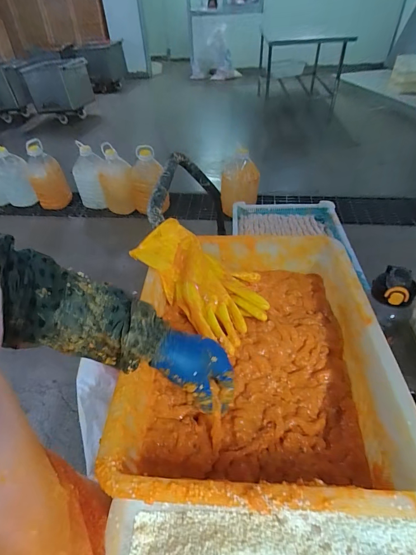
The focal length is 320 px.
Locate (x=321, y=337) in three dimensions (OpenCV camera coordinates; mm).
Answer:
(213, 118, 606)

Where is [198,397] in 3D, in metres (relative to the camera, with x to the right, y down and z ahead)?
(-0.012, 0.157, 0.399)

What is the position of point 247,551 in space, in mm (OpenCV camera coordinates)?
(43, 296, 317)

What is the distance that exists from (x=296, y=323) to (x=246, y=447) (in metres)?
0.267

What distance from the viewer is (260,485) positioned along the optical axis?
32.7cm

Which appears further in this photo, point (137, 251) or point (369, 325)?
point (137, 251)

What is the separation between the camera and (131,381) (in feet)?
1.427

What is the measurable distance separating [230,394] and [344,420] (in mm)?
229

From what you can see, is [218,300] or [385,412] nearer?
[385,412]

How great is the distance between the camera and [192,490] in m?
0.324

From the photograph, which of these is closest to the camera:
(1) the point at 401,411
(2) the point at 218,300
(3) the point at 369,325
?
(1) the point at 401,411

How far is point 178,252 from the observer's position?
0.722m

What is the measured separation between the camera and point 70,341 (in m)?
0.373

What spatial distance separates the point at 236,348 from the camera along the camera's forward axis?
1.904ft

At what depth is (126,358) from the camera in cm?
36.4

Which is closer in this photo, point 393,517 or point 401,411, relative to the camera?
point 393,517

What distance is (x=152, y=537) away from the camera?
0.348m

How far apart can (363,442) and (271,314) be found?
273mm

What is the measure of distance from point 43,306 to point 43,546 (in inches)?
9.22

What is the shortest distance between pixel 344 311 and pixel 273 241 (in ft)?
0.766

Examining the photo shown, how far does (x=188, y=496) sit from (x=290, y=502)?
0.354ft

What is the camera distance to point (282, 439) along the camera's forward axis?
473 mm

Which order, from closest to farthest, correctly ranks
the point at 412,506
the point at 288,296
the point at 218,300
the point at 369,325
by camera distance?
the point at 412,506 → the point at 369,325 → the point at 218,300 → the point at 288,296
